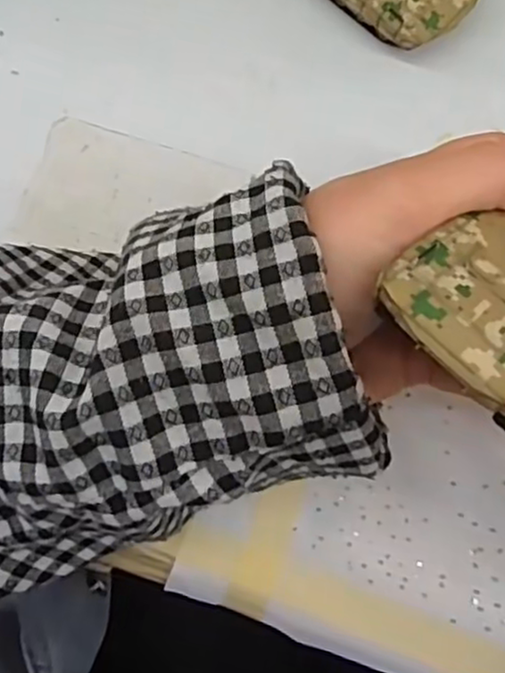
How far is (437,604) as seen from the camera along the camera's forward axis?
25.5 cm

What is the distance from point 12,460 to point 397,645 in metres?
0.159

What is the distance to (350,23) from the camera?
10.74 inches

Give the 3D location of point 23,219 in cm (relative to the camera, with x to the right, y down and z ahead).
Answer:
(-9.6, -4.9, 26.9)

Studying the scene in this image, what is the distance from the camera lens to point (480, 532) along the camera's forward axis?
258 mm

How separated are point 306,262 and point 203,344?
0.104 ft

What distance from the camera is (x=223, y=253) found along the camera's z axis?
16.4cm

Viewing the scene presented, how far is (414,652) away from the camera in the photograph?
0.255 metres

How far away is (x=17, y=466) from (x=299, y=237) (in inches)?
3.71

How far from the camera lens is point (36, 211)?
270 mm

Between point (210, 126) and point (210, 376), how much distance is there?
5.92 inches

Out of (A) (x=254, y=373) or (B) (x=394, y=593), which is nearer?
(A) (x=254, y=373)

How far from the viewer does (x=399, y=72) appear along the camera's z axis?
273mm

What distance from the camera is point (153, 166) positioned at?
10.73 inches

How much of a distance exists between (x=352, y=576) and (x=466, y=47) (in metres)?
0.220

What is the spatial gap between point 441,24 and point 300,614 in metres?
0.235

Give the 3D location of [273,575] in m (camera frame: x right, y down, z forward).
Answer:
(0.007, 0.086, 0.257)

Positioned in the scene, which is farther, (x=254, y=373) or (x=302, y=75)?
(x=302, y=75)

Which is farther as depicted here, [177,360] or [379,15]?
[379,15]

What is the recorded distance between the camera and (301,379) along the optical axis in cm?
16.1

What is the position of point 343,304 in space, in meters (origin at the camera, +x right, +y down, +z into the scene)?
(0.023, -0.008, 0.167)
